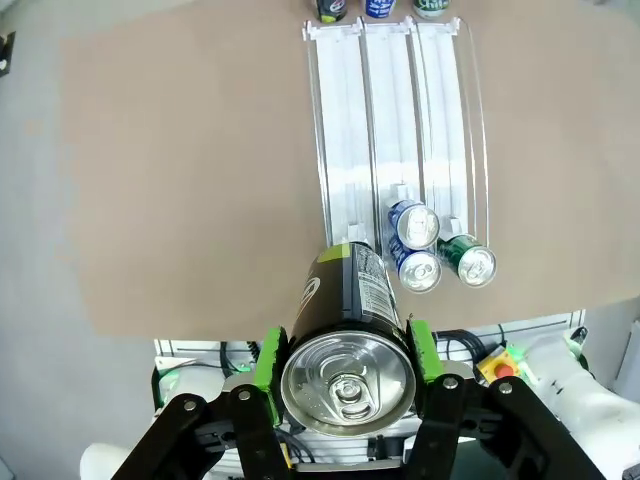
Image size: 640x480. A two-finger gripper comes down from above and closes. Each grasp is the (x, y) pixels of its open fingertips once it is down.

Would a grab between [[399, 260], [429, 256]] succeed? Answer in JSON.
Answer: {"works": false, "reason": "too_narrow"}

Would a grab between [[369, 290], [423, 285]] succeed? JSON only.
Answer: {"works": false, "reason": "finger_hits_object"}

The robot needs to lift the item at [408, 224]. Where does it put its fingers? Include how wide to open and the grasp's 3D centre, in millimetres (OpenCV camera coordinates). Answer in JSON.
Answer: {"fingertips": [[382, 246], [448, 237]], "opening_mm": 85, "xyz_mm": [119, -4, 440]}

